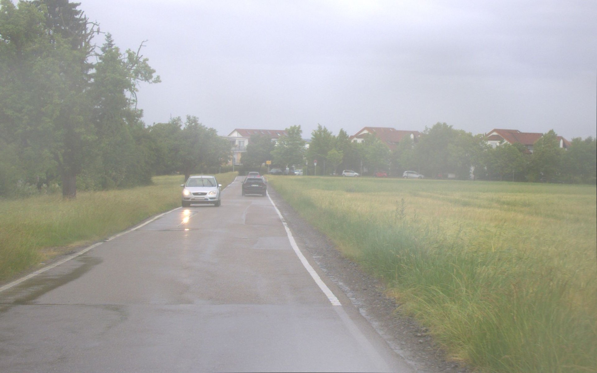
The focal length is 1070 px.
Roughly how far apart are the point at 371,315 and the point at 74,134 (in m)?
33.5

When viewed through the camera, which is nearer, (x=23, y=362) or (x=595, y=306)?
(x=595, y=306)

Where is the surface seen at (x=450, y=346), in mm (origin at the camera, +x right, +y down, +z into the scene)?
(1373, 1448, 9499)

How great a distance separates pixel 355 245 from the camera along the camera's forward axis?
70.0 ft

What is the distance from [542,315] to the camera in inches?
330

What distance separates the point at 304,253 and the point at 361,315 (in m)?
8.24

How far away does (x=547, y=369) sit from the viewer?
23.9ft

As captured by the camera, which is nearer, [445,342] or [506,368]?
[506,368]

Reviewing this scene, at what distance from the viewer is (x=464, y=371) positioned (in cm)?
861

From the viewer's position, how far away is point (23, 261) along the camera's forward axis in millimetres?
16535

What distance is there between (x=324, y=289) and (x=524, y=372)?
7139mm

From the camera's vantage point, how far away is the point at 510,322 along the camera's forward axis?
830 cm

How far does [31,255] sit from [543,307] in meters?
11.1

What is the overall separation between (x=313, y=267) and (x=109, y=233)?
10834 millimetres

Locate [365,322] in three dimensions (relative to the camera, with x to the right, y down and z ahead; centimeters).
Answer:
(75, 151, 1157)

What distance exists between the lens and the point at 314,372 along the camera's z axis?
28.7 ft

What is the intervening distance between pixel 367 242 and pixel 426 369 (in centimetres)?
1107

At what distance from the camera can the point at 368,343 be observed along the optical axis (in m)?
10.3

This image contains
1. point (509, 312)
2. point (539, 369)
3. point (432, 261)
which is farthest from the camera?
point (432, 261)

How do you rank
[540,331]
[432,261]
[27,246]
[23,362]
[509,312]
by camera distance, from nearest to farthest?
[540,331] → [509,312] → [23,362] → [432,261] → [27,246]

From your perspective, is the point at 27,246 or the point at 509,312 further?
the point at 27,246

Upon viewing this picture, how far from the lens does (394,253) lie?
15.5 meters

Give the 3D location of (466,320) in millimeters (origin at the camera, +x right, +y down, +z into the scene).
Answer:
(1526, 1222, 9544)
